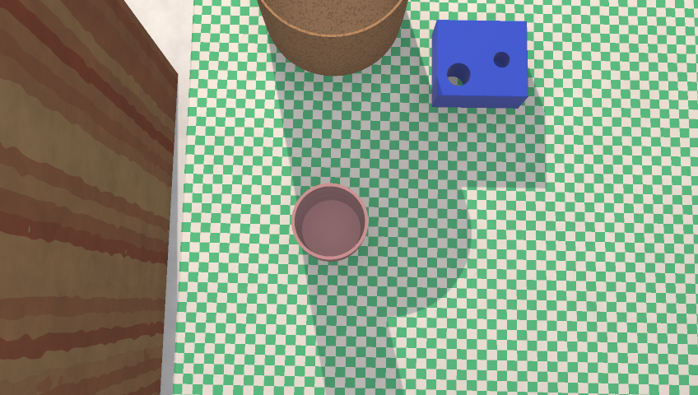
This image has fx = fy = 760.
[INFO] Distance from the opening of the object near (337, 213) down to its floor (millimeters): 73
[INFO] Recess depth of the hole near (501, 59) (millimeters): 29
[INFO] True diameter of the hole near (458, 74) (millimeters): 22
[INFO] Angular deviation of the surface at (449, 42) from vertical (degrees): 90
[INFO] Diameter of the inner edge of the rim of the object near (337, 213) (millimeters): 62
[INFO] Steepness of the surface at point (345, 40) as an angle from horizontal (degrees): 90
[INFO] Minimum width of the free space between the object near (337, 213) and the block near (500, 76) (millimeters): 124
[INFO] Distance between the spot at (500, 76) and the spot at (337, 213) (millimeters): 203
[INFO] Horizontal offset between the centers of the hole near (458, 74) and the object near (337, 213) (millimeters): 187
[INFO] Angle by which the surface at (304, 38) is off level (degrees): 90
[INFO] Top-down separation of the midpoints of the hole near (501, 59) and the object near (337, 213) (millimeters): 225
